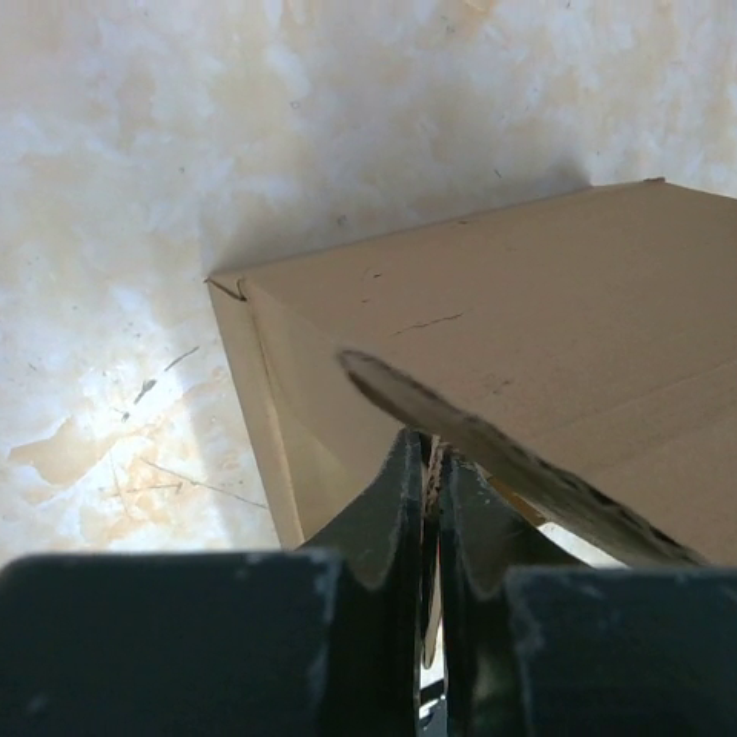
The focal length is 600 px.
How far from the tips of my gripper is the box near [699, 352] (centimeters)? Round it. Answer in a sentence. The Euclidean distance from the gripper fingertips to the box is 9 cm.
